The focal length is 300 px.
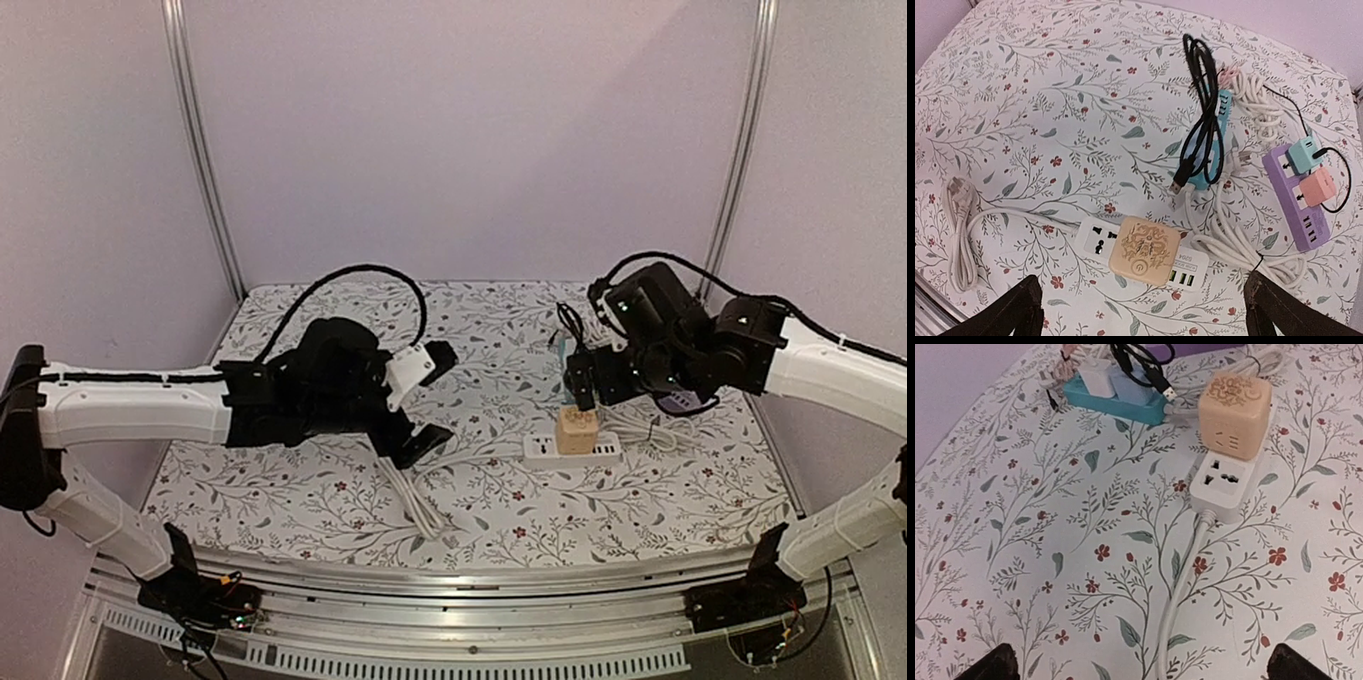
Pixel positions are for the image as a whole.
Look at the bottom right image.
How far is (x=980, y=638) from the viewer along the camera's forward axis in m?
0.279

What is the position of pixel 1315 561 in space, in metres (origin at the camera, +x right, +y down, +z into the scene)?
(0.162, 0.046, 0.240)

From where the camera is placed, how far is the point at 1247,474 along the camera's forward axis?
0.264m

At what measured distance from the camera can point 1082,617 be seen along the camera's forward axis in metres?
0.268

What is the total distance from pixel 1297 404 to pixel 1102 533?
28.6cm

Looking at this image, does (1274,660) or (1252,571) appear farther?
(1252,571)

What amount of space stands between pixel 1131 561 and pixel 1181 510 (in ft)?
0.233

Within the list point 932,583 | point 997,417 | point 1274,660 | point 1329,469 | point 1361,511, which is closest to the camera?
point 1274,660

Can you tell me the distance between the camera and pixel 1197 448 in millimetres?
328

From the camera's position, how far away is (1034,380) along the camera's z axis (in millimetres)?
487

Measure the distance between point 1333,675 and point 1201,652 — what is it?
120 mm

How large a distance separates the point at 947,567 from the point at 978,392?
368mm

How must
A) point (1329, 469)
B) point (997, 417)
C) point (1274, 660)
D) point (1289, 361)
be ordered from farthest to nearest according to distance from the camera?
point (997, 417)
point (1289, 361)
point (1329, 469)
point (1274, 660)

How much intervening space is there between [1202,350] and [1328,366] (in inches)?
7.81

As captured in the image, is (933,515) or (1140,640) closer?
(1140,640)

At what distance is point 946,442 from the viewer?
47.3 cm

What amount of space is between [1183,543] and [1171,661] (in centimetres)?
11.0

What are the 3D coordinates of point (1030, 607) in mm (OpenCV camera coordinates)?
(-111, 98, 285)

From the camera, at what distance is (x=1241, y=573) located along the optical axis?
0.833ft

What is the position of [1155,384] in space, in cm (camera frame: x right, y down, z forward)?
(1.7, -13.2, 29.0)

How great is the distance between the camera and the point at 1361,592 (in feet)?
0.704

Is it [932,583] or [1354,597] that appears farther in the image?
[932,583]

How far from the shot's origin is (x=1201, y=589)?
0.256 meters
